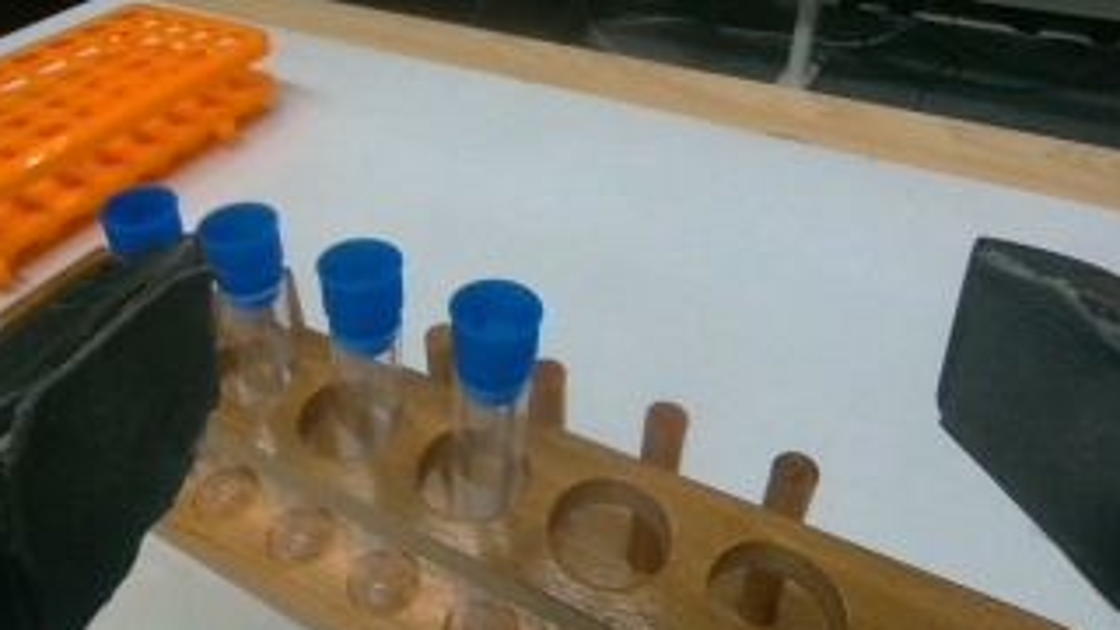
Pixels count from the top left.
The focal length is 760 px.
How far off is the blue cap @ <491, 306> from whoever took this picture?
1. 1.5 centimeters
2. 6.6 centimeters
3. 3.1 centimeters
4. 13.9 centimeters
-> 4.
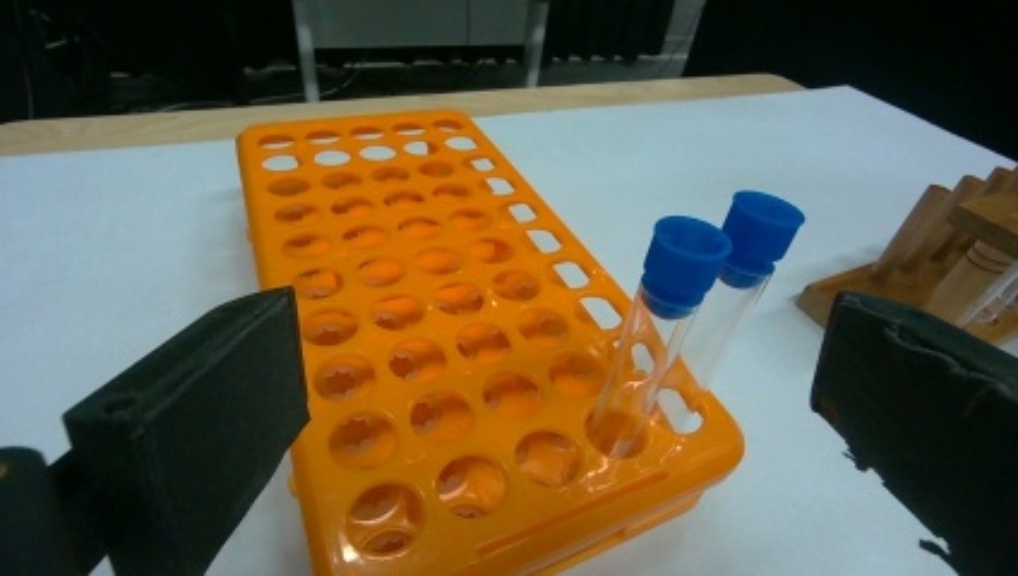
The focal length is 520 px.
How far off is the orange rack @ <462, 303> from whoever took this picture?
1. 8.8 centimeters
2. 4.1 centimeters
3. 19.0 centimeters
4. 40.7 centimeters
-> 3.
